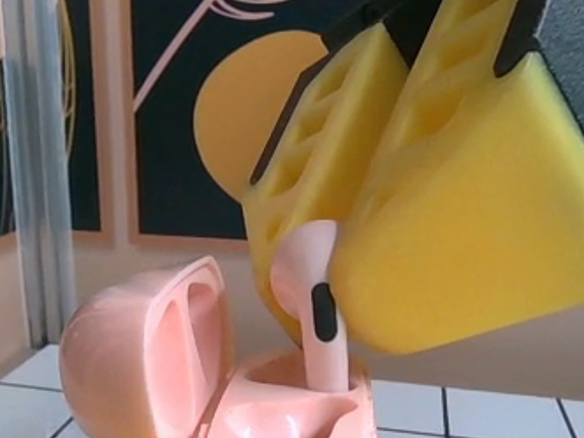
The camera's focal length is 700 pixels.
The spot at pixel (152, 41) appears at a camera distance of 69.4 cm.
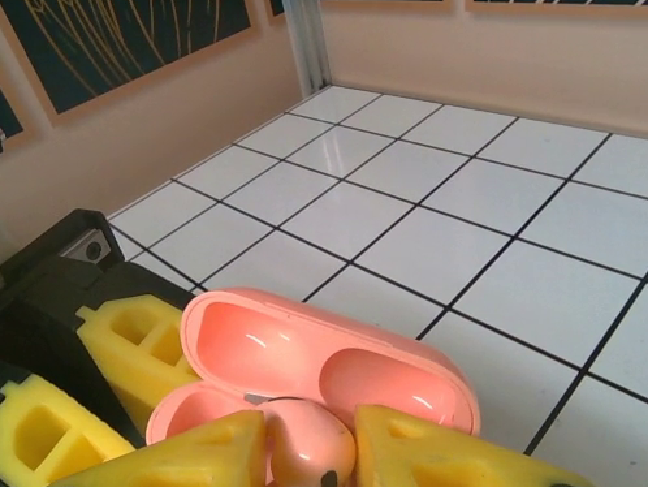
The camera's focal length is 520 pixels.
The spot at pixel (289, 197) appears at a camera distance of 56.3 cm.
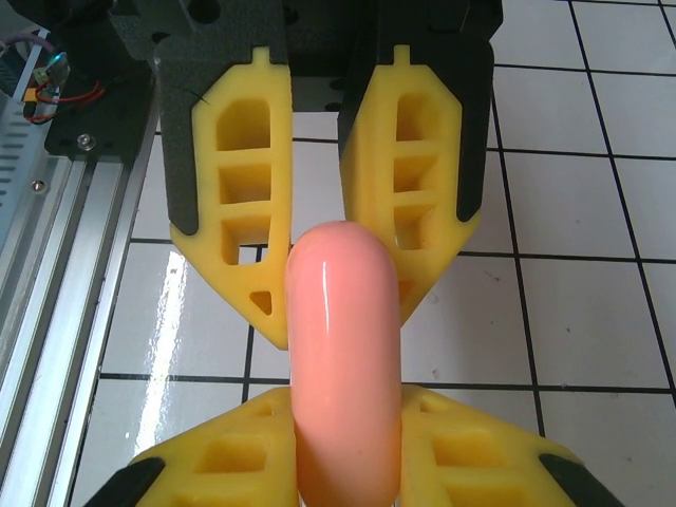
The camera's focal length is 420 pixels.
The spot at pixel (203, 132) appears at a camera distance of 8.3 cm.
